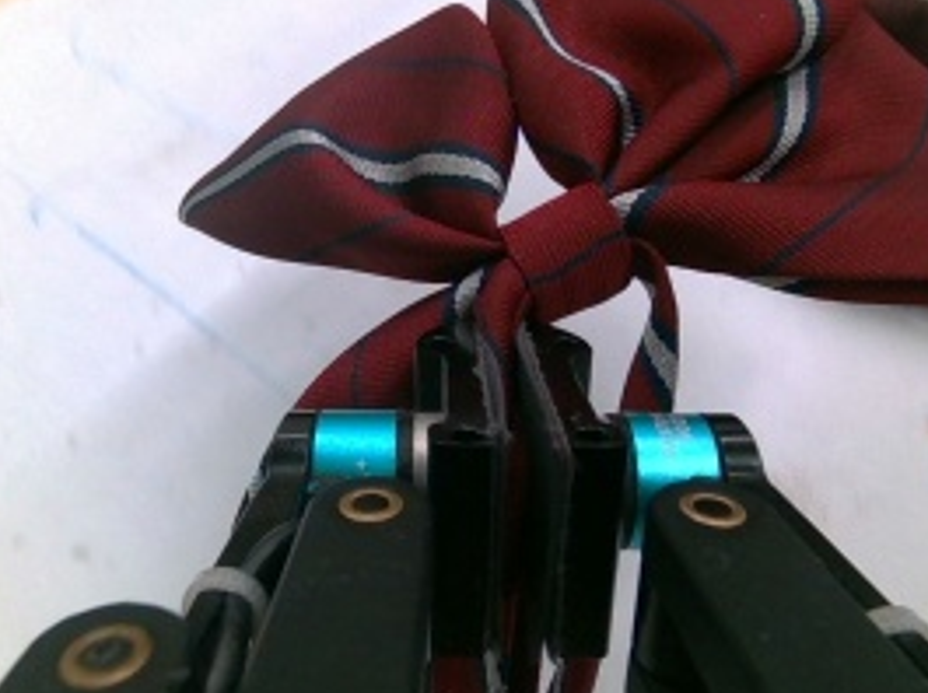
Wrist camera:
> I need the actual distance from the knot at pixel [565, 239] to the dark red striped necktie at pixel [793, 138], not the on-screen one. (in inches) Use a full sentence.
The real-world distance between the knot at pixel [565, 239] and the dark red striped necktie at pixel [793, 138] is approximately 1.4 in.
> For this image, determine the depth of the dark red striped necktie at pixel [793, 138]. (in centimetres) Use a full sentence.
The estimated depth of the dark red striped necktie at pixel [793, 138] from the camera is 10.0 cm.
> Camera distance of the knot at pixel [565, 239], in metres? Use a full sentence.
The knot at pixel [565, 239] appears at a camera distance of 0.094 m.
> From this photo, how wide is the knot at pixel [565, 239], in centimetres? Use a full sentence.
The estimated width of the knot at pixel [565, 239] is 1.4 cm.
